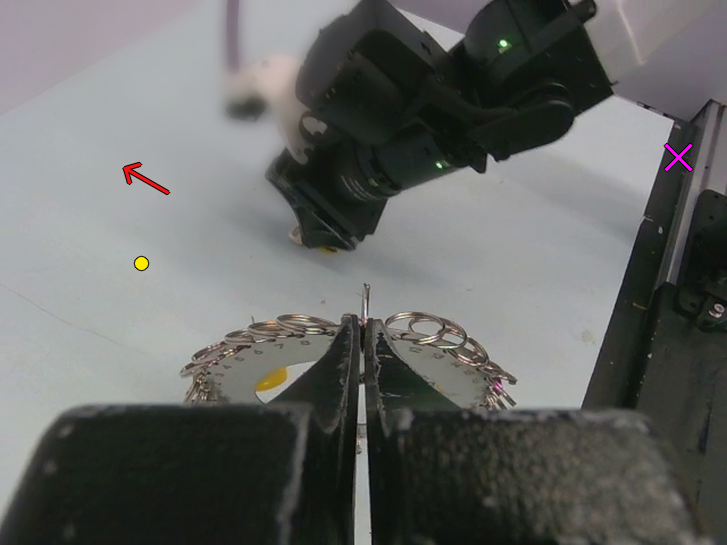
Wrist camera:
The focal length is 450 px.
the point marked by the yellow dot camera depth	17.0 inches
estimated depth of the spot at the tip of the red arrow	19.4 inches
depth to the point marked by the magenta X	23.9 inches
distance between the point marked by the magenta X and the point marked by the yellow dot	27.2 inches
